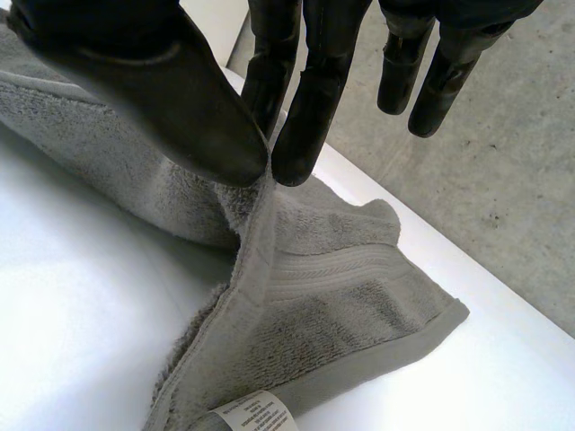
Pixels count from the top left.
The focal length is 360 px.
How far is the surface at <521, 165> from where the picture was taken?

55.5 centimeters, roughly.

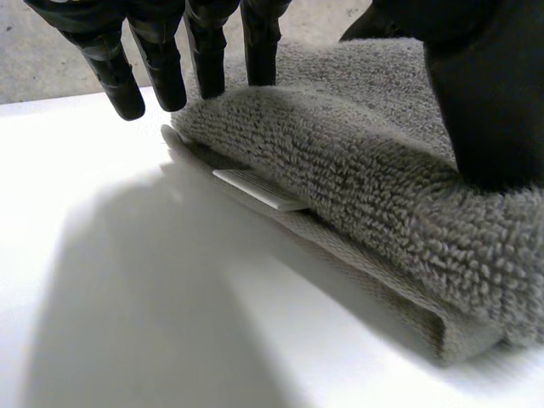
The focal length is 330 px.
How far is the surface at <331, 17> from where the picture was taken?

70.7 centimeters, roughly.

